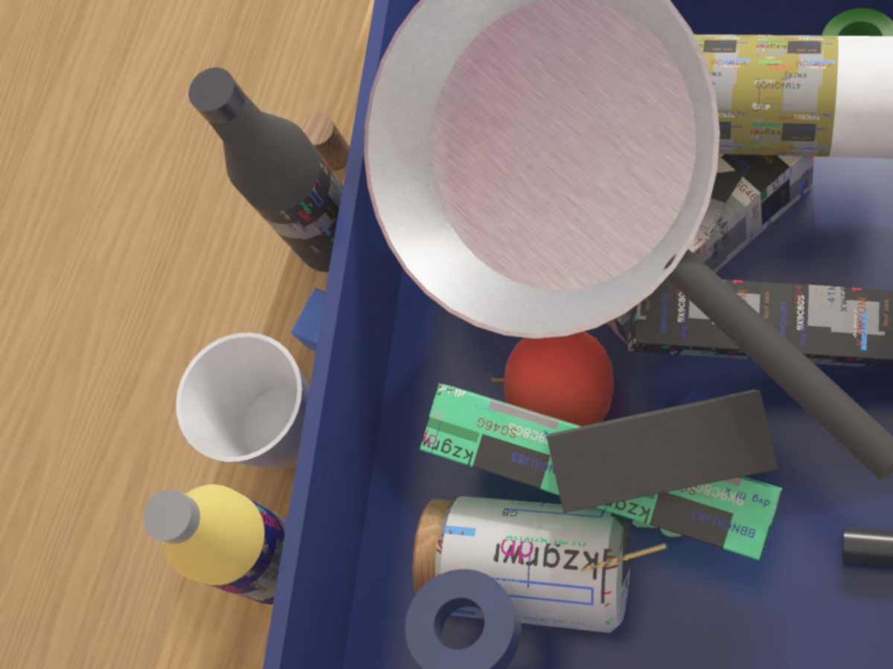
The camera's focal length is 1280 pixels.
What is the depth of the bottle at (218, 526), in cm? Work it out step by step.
Actual size: about 5.9 cm
Edges: (200, 582), (232, 489)
Size in pixels = sqrt((232 - 200)^2 + (582 - 489)^2) = 98 px
Depth = focal length * actual size / size in pixels = 1280 * 5.9 / 98 = 77.1 cm
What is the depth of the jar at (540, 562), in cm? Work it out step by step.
Actual size: about 13.8 cm
Edges: (413, 549), (629, 572)
Size in pixels = sqrt((629 - 413)^2 + (572 - 549)^2) = 217 px
Depth = focal length * actual size / size in pixels = 1280 * 13.8 / 217 = 81.4 cm
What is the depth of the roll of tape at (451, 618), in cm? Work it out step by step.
Actual size: about 7.0 cm
Edges: (406, 618), (519, 618)
Size in pixels = 519 - 406 = 113 px
Depth = focal length * actual size / size in pixels = 1280 * 7.0 / 113 = 79.3 cm
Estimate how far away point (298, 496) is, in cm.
80.3
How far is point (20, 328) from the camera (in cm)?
212.5
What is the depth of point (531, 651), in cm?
85.3
